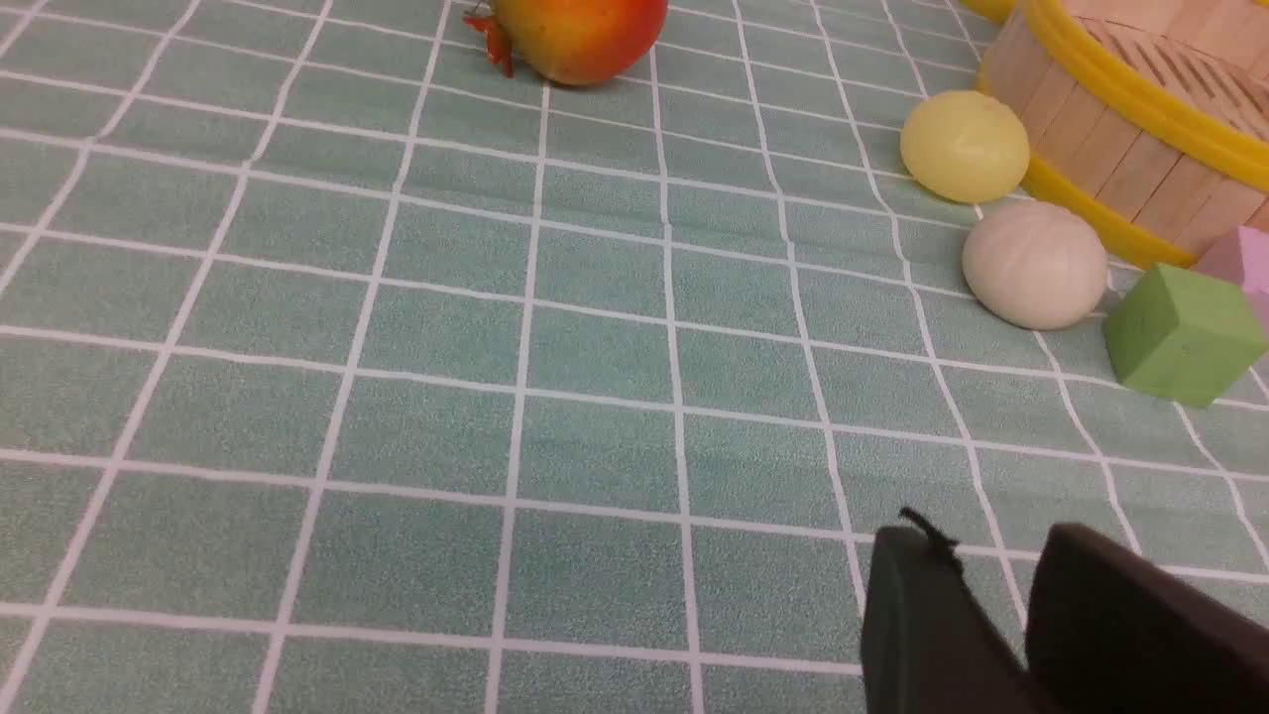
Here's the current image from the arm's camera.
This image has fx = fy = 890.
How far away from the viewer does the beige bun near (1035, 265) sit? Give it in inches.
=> 12.6 in
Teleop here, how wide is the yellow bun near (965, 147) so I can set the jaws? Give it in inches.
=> 2.1 in
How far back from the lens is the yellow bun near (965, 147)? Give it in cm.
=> 36.7 cm
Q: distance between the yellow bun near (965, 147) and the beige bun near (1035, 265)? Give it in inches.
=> 2.8 in
